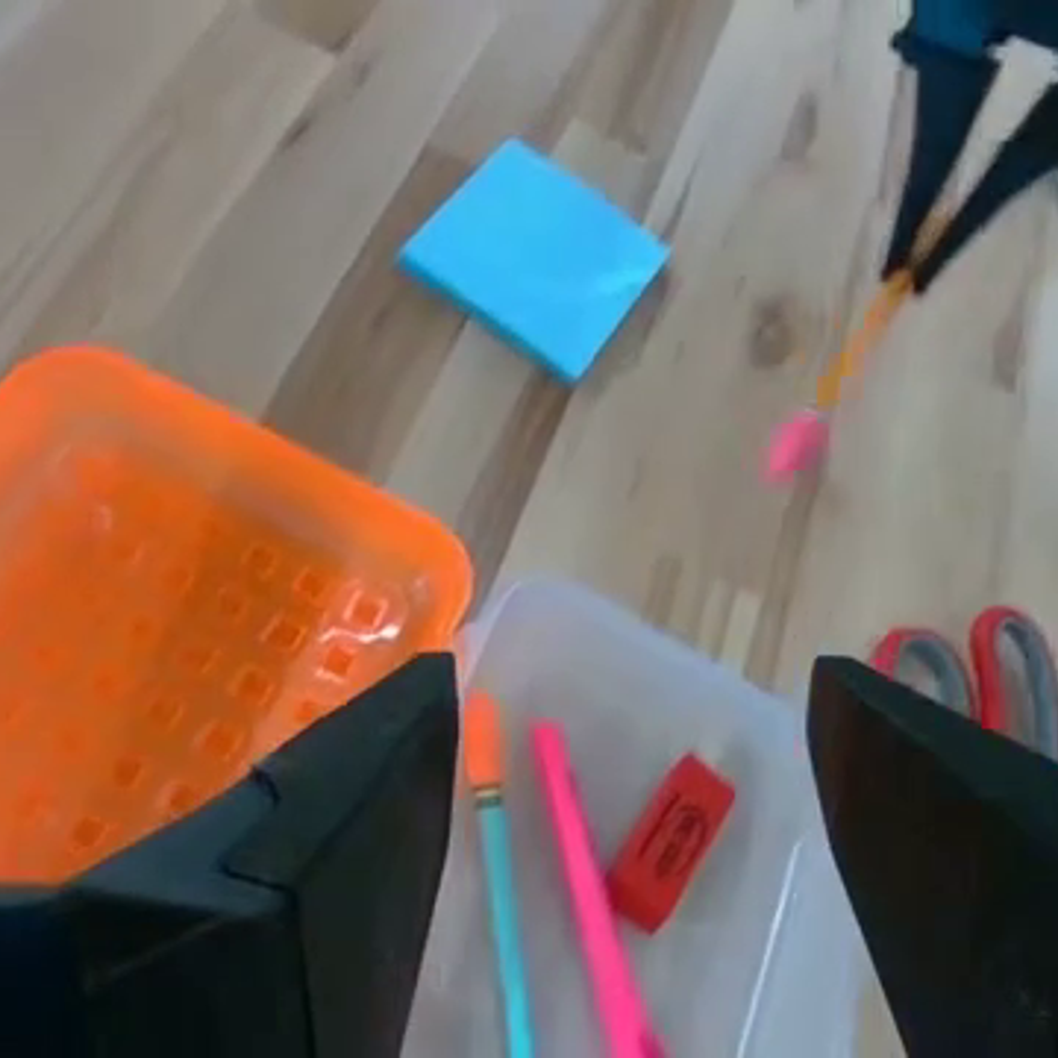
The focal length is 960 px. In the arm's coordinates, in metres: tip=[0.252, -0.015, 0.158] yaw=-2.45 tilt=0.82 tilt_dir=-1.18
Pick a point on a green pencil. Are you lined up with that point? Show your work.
Green pencil: pixel (495, 856)
Spot straight below the gripper: (408, 860)
Error right in the image ≈ 0.023 m
Error up in the image ≈ 0.001 m
Image right, in the arm's axes = (cos(yaw), sin(yaw)) = (cos(-2.45), sin(-2.45)) = (-0.770, -0.638)
Image up, in the arm's axes = (-sin(yaw), cos(yaw)) = (0.638, -0.770)
Move = error right * image right + error up * image up = 0.023 * (-0.770, -0.638) + 0.001 * (0.638, -0.770) = (-0.017, -0.015) m
New position = tip + move = (0.252, -0.015) + (-0.017, -0.015) = (0.235, -0.030) m
Distance to move = sqrt((-0.017)^2 + (-0.015)^2) = 0.023 m
Lined up (within 0.02 m)? 0.023 >= 0.02, so no
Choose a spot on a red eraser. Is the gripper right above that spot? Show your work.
Red eraser: pixel (668, 839)
Spot straight below the gripper: (408, 860)
Error right in the image ≈ 0.075 m
Error up in the image ≈ 0.007 m
Image right, in the arm's axes = (cos(yaw), sin(yaw)) = (cos(-2.45), sin(-2.45)) = (-0.770, -0.638)
Image up, in the arm's axes = (-sin(yaw), cos(yaw)) = (0.638, -0.770)
Move = error right * image right + error up * image up = 0.075 * (-0.770, -0.638) + 0.007 * (0.638, -0.770) = (-0.053, -0.053) m
New position = tip + move = (0.252, -0.015) + (-0.053, -0.053) = (0.199, -0.068) m
Distance to move = sqrt((-0.053)^2 + (-0.053)^2) = 0.075 m
Lined up (within 0.02 m)? 0.075 >= 0.02, so no
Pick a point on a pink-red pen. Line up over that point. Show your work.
Pink-red pen: pixel (589, 886)
Spot straight below the gripper: (408, 860)
Error right in the image ≈ 0.050 m
Error up in the image ≈ -0.007 m
Image right, in the arm's axes = (cos(yaw), sin(yaw)) = (cos(-2.45), sin(-2.45)) = (-0.770, -0.638)
Image up, in the arm's axes = (-sin(yaw), cos(yaw)) = (0.638, -0.770)
Move = error right * image right + error up * image up = 0.050 * (-0.770, -0.638) + (-0.007) * (0.638, -0.770) = (-0.043, -0.027) m
New position = tip + move = (0.252, -0.015) + (-0.043, -0.027) = (0.209, -0.042) m
Distance to move = sqrt((-0.043)^2 + (-0.027)^2) = 0.051 m
Lined up before the move (within 0.02 m)? 0.051 >= 0.02, so no
